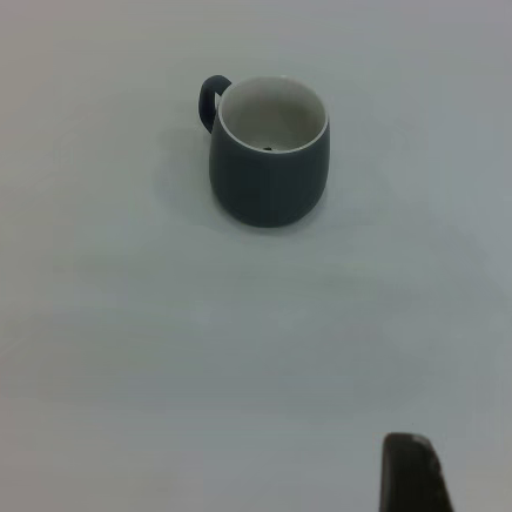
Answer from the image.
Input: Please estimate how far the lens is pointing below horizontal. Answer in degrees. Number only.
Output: 59
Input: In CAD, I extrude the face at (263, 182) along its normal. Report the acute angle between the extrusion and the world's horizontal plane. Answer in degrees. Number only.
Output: 7
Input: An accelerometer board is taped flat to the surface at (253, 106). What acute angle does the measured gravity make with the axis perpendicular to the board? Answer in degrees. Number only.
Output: 84
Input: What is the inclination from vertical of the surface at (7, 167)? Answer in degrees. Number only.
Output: 90
